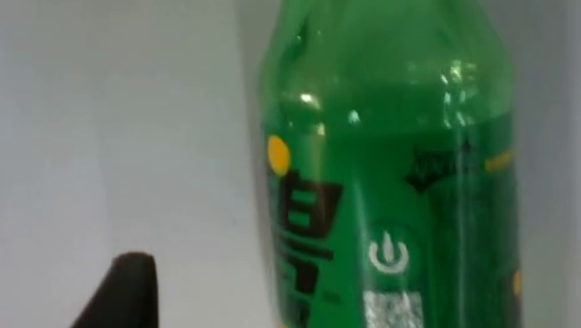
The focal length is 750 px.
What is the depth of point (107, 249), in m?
0.236
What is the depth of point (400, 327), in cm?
17.0
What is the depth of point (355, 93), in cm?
16.7
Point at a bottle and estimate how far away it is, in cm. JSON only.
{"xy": [384, 85], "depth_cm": 16.5}
